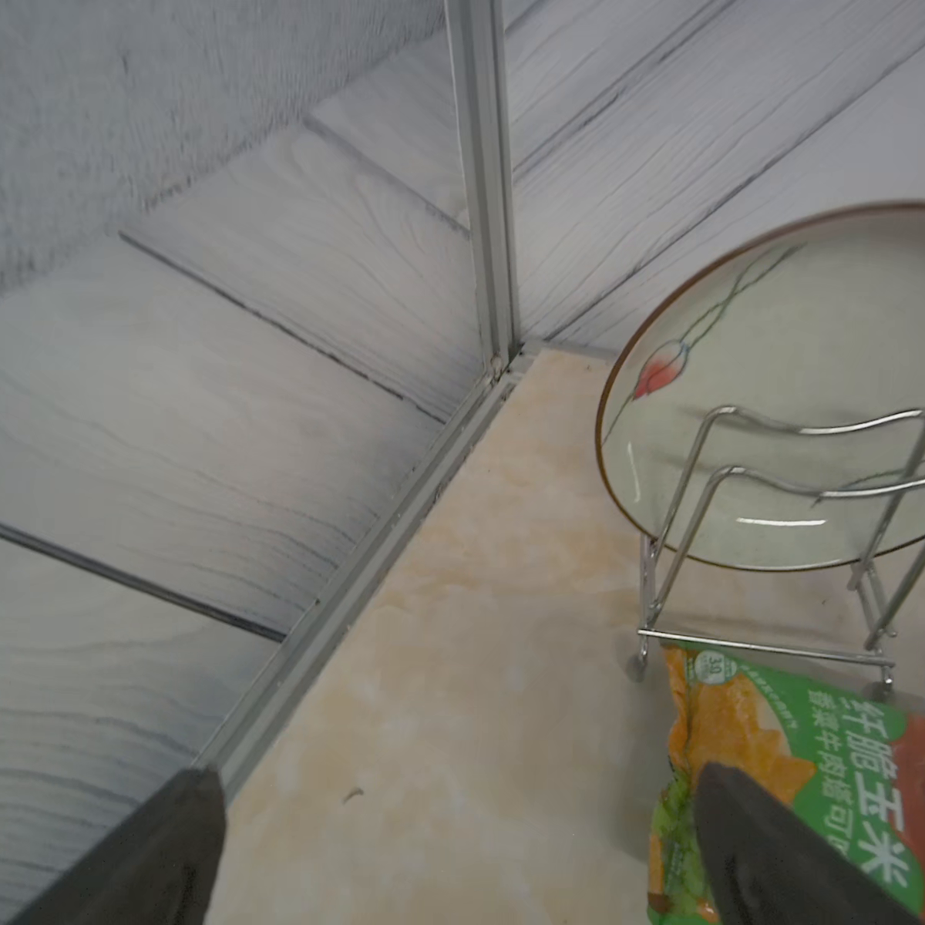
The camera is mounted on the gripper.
How much lateral travel brings the tool tip in line with the green snack packet, in m?
right: 0.186
Which direction along the image's vertical axis must the gripper shift to point at the green snack packet?
down
how far forward along the gripper's axis is the green snack packet relative to the finger tips
[m]
0.073
